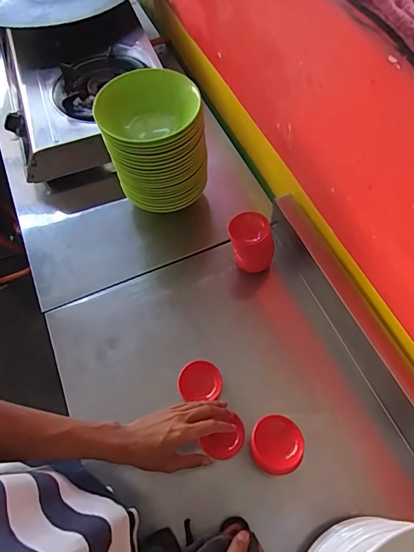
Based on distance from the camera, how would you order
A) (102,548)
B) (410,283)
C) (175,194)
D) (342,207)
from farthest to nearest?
(175,194) → (342,207) → (410,283) → (102,548)

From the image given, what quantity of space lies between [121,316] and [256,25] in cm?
56.0

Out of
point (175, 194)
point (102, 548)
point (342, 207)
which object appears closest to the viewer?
point (102, 548)

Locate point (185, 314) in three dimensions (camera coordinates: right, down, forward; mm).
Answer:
(-39, 70, 746)

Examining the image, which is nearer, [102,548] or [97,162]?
[102,548]

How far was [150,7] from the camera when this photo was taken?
47.41 inches

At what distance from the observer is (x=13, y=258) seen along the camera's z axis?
1635mm

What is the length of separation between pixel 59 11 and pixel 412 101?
3.328ft

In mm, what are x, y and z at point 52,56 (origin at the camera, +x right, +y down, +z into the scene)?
(-434, -620, 1107)

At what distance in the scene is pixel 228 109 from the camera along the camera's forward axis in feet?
3.305

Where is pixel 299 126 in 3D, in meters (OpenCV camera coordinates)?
(0.154, -0.250, 0.655)

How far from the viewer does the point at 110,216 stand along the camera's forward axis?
2.790ft

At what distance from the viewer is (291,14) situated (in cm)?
54.9

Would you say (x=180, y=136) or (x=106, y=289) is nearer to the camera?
(x=180, y=136)

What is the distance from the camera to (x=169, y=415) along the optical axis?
22.28 inches

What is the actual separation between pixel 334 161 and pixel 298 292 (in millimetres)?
298

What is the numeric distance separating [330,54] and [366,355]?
1.718ft

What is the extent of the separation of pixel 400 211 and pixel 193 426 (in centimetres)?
38.8

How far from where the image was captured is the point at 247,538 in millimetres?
534

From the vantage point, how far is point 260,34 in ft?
2.170

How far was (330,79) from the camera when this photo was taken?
533mm

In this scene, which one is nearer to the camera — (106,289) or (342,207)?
(342,207)

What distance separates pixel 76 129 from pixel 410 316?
741 mm
